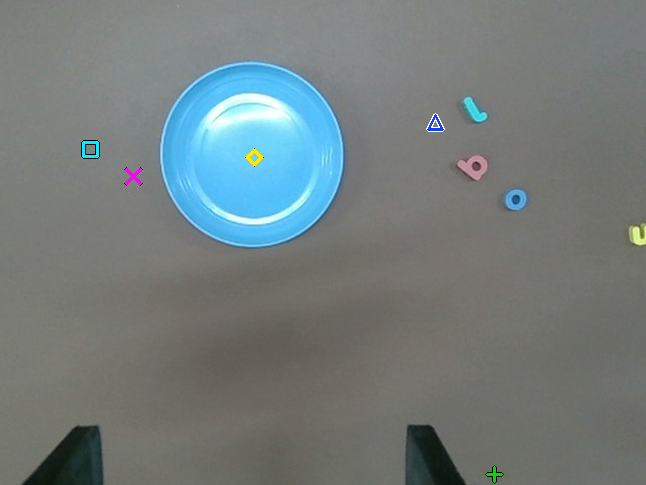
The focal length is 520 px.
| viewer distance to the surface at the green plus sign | 0.68 metres |
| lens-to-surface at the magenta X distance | 0.57 metres |
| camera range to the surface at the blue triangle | 0.59 metres |
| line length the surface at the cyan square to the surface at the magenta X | 0.05 metres |
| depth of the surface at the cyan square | 0.56 metres |
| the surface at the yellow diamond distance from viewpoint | 0.57 metres |
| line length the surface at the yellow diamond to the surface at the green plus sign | 0.51 metres |
